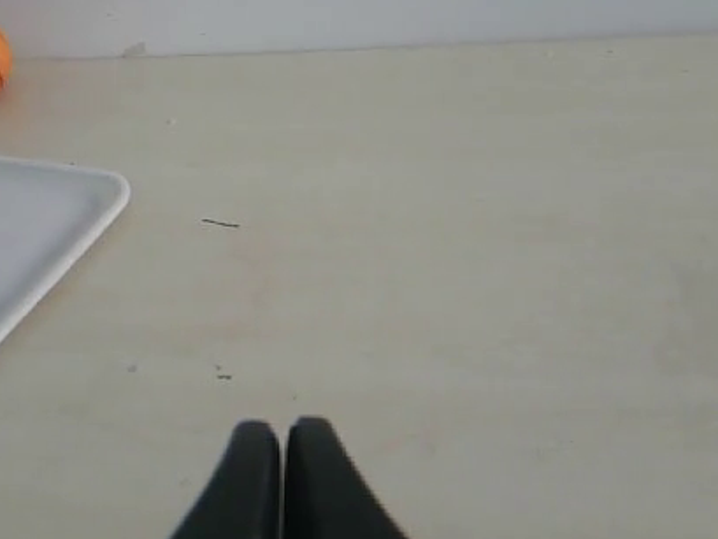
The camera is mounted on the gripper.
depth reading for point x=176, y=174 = 52.7 cm
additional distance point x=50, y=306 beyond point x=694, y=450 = 8.8 cm
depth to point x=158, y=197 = 50.6 cm
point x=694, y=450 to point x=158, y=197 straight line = 31.5 cm
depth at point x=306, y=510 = 9.3 cm
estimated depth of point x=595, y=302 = 41.2 cm
